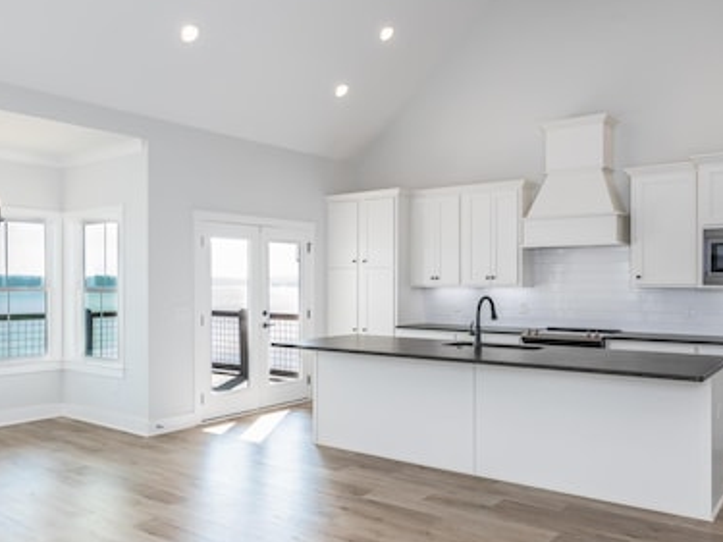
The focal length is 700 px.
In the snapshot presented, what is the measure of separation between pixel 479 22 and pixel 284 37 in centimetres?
244

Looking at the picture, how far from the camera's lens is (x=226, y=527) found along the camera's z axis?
377cm

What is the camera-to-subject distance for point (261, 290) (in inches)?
279

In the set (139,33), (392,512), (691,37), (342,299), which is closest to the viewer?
(392,512)

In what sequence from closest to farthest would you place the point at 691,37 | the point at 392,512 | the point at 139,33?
the point at 392,512 → the point at 139,33 → the point at 691,37

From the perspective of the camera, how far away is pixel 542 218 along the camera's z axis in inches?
256

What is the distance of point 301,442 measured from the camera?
18.7ft

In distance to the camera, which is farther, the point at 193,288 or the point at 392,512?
the point at 193,288

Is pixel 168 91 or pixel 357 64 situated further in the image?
pixel 357 64

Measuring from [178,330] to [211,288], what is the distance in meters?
0.56

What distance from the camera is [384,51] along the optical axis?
22.7ft

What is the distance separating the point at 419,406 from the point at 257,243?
109 inches

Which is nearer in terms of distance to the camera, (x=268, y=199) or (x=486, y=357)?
(x=486, y=357)

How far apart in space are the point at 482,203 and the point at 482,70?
4.82 feet

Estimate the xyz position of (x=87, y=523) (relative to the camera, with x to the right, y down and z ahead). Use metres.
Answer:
(-1.54, 1.42, 3.83)

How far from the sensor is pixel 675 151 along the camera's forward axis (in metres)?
6.29

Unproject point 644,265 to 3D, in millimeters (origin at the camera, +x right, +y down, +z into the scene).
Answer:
(2432, -46, 6117)

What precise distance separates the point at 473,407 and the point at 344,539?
5.08ft

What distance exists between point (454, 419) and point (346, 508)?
1150 millimetres

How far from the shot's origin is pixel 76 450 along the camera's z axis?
547cm

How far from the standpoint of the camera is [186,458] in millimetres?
5218

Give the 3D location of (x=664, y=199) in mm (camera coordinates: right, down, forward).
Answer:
(2538, -596, 5999)

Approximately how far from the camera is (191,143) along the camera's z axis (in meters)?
6.40
